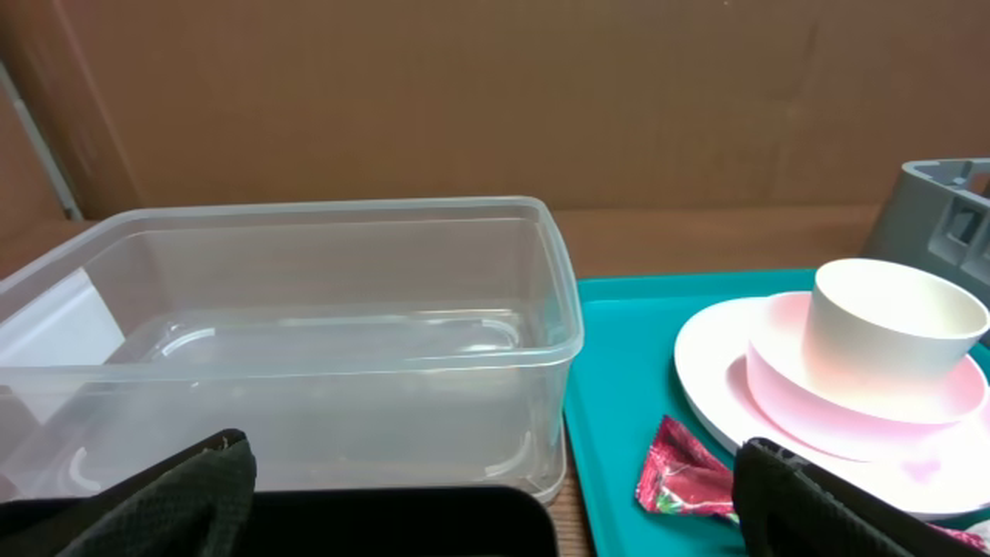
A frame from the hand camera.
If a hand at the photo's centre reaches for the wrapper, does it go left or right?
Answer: Right.
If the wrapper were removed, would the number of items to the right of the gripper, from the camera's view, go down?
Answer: Yes.
